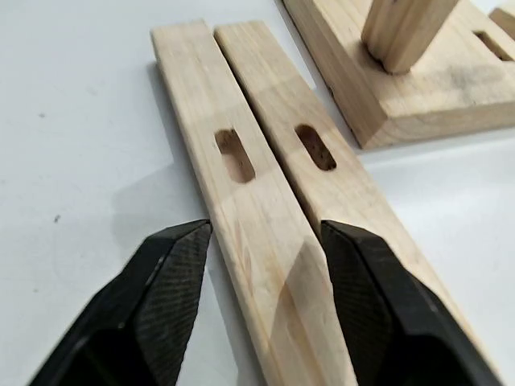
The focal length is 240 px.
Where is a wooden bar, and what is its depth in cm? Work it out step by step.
Location: (272, 252)
Opposite edges: (212, 220), (293, 193)
Apparent size = sqrt((293 - 212)^2 + (220 - 193)^2) = 85 px
Real size: about 3.6 cm
Depth = focal length * real size / apparent size = 240 * 3.6 / 85 = 10.2 cm
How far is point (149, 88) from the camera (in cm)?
14.9
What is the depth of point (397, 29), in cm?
12.2
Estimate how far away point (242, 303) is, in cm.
8.8
